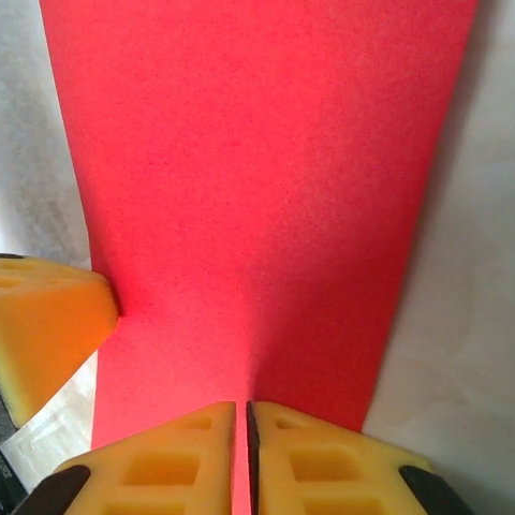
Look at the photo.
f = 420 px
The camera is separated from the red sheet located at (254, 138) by 3 inches.
